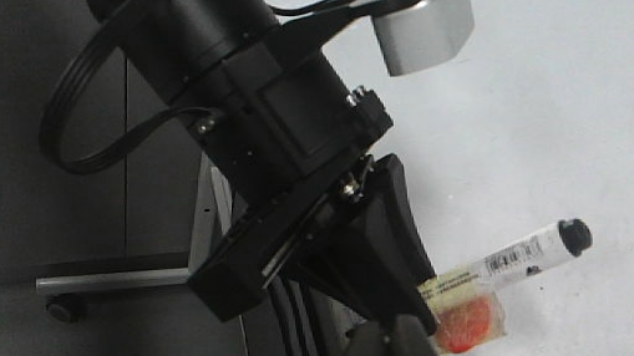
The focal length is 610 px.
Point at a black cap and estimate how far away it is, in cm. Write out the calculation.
Location: (577, 238)
Opposite edges: (569, 221), (583, 250)
Size in pixels = sqrt((583 - 569)^2 + (250 - 221)^2) = 32 px
True size: about 1.2 cm
Depth = focal length * true size / size in pixels = 610 * 1.2 / 32 = 22.9 cm
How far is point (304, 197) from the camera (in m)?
0.221
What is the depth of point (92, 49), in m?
0.201
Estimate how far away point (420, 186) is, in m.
0.383
